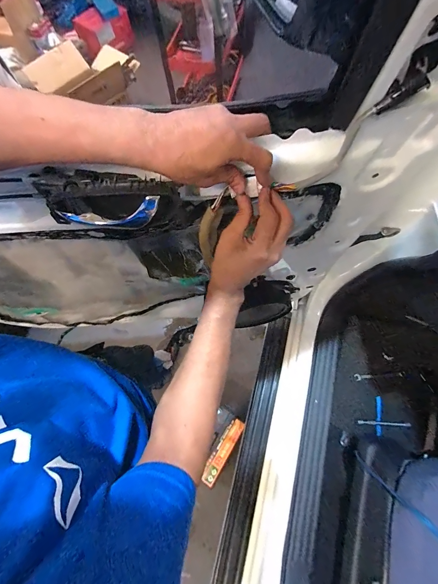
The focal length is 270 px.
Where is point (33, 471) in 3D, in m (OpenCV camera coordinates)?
(-0.138, 0.133, 0.197)

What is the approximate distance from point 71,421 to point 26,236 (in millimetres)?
280

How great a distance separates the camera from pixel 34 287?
1.832ft

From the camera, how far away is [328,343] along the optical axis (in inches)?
34.29

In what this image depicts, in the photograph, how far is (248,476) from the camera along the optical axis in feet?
2.827

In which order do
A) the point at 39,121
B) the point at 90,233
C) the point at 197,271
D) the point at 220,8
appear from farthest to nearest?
the point at 220,8 > the point at 197,271 > the point at 90,233 > the point at 39,121

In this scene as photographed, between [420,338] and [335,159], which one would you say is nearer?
[335,159]

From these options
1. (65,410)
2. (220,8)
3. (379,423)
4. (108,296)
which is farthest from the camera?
(220,8)

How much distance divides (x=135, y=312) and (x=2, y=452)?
0.591m

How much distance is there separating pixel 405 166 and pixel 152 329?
4.123 feet

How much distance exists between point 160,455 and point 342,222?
1.393 feet

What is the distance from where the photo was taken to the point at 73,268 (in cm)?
50.8

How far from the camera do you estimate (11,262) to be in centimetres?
46.6

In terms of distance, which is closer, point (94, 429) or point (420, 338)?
point (94, 429)

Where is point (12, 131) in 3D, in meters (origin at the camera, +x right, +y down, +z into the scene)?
(-0.170, -0.132, 0.218)

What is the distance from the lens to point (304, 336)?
899mm

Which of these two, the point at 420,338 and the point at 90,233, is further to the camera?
the point at 420,338

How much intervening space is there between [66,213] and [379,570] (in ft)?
2.667

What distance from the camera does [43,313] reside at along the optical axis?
690mm

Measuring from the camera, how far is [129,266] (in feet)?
1.662

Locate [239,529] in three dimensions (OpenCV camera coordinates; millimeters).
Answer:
(64, 721, 804)

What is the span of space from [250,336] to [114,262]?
1.012m

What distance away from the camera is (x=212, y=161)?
0.260 metres
